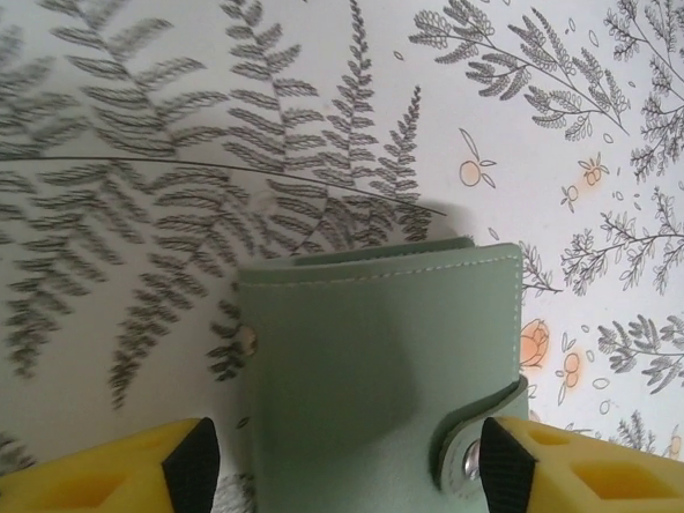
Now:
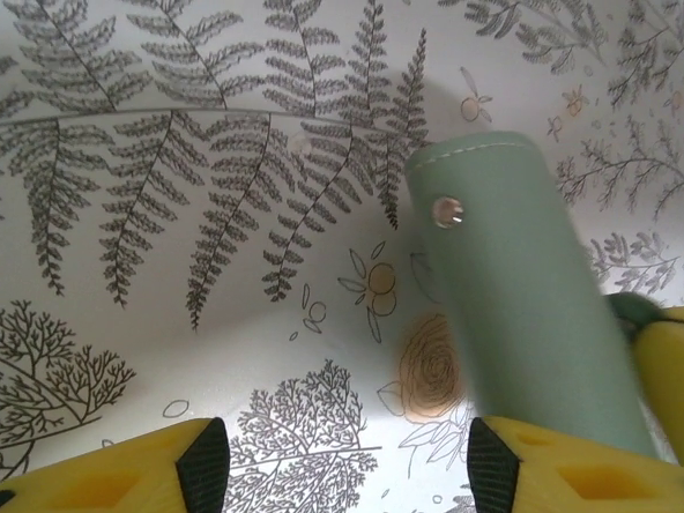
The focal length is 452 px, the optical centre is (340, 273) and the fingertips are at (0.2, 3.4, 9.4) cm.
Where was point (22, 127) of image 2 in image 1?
out of view
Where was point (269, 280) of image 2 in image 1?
[216, 355]
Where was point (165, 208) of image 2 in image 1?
[93, 268]
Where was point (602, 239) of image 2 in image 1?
[626, 322]
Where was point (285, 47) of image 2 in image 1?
[253, 99]
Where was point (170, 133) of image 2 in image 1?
[106, 184]
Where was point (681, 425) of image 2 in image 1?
out of view
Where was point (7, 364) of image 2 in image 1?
out of view
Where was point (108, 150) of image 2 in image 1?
[27, 200]
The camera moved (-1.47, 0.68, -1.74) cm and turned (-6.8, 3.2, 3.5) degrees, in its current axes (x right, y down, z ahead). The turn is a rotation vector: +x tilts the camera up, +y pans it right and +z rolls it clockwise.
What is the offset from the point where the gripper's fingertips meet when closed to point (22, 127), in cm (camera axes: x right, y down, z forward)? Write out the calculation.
Match in image 1: out of view, so can't triangulate
Depth by eye ≈ 8.8 cm
Right of the camera ≈ -6.3 cm
Down from the camera ≈ -2.9 cm
Offset = (right, down, depth) - fingertips = (-6.3, -2.9, 8.8) - (0.2, 3.4, 9.4) = (-6.5, -6.3, -0.6) cm
If I closed now, would that point be between the fingertips? no
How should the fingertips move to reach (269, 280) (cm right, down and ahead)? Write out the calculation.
Match in image 1: (216, 355)
Lens distortion: small
Without the rotation = (216, 355) rotated by (6.8, -3.2, -3.5) degrees = (194, 310)
Parallax in x = 194 - 269 = -75 px
Pixels from centre = 194 - 340 = -146 px
Depth = (focal length × move right - pixels from centre × move ahead) / parallax = (452 × (-1.47) - (-146) × (-1.74)) / (-75) = (-664.44 - 254.04) / (-75) = -918.48 / (-75) = 12.2 cm
Right of the camera = (x - centre x) × depth / focal length = (269 - 340) × 12.2 / 452 = -1.9 cm
Down from the camera = (y - centre y) × depth / focal length = (280 - 273) × 12.2 / 452 = 0.2 cm
Offset = (right, down, depth) - fingertips = (-1.9, 0.2, 12.2) - (0.2, 3.4, 9.4) = (-2.1, -3.2, 2.8) cm
If I closed now, would that point be between the fingertips? no
